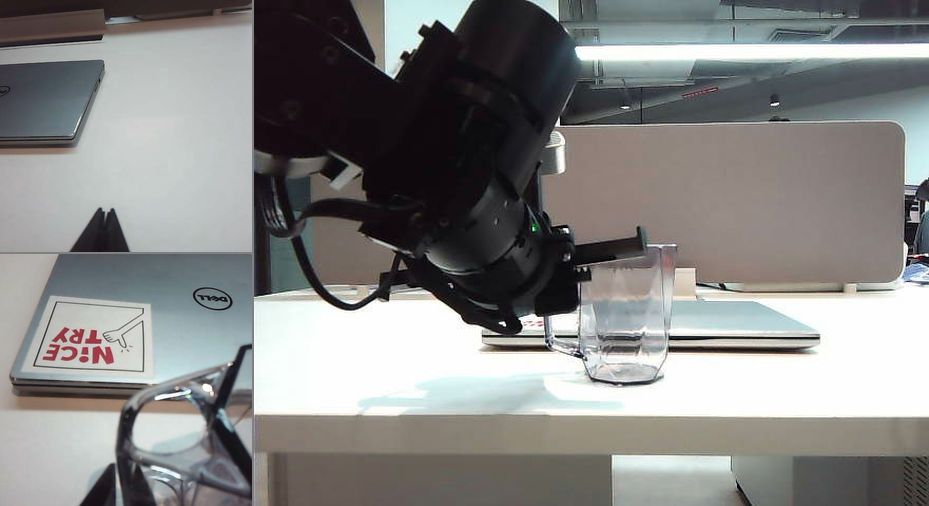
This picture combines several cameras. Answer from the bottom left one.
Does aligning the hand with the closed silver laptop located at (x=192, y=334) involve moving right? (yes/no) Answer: Yes.
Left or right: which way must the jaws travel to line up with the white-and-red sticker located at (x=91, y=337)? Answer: Left.
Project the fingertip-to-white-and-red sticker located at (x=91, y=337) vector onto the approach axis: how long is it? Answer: 12.4 cm.
